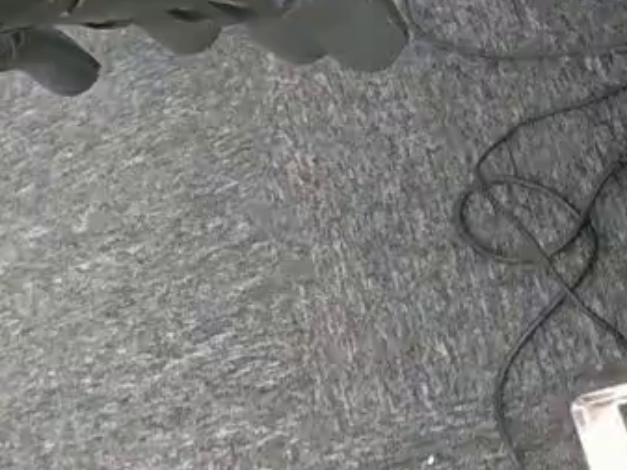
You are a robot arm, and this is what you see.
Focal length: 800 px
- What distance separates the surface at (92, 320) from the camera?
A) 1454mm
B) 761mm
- B
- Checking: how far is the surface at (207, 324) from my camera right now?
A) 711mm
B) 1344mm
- A
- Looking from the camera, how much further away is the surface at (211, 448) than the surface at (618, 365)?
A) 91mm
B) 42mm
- A
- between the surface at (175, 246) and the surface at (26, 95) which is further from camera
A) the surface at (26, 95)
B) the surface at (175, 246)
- A
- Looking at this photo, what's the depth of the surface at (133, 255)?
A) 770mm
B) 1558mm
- A
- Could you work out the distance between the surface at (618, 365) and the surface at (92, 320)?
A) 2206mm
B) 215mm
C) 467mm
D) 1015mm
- C
